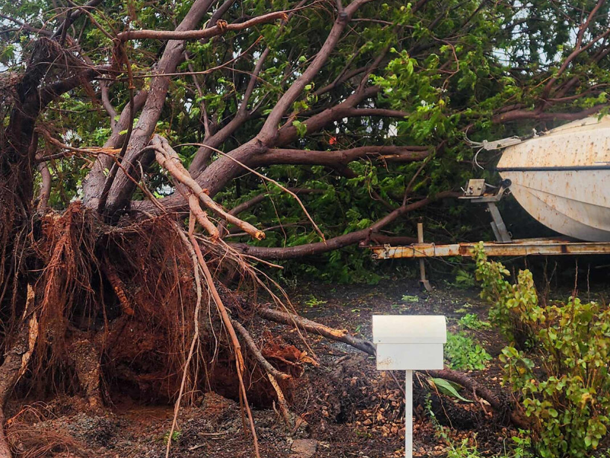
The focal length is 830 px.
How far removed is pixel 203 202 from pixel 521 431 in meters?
2.01

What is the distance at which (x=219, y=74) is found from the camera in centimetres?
845

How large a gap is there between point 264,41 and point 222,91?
85 centimetres

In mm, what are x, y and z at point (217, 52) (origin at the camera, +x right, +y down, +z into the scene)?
(-863, -1751, 8073)

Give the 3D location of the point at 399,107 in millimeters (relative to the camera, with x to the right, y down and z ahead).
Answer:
(900, -1162, 7767)

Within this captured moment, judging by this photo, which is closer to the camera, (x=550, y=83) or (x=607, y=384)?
(x=607, y=384)

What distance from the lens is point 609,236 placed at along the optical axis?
746 cm

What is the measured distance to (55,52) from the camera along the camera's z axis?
4158 millimetres

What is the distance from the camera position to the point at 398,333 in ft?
11.1

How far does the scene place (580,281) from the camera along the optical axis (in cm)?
859

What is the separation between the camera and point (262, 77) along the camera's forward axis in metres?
7.63

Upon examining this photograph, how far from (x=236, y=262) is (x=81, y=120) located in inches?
148

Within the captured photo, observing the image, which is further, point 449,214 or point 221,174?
point 449,214

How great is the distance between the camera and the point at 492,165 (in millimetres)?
8338

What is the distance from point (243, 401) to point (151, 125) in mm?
2148

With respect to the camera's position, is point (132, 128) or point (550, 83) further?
point (550, 83)

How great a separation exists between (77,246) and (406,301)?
3.51 meters

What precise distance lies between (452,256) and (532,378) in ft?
14.1

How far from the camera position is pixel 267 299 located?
7.01 m

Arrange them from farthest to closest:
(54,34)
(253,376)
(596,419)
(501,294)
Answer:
(501,294) → (253,376) → (54,34) → (596,419)

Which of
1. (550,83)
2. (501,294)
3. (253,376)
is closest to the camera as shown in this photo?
(253,376)

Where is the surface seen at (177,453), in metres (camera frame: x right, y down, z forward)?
(-0.62, 1.09, 4.23)

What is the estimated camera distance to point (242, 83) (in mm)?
9001
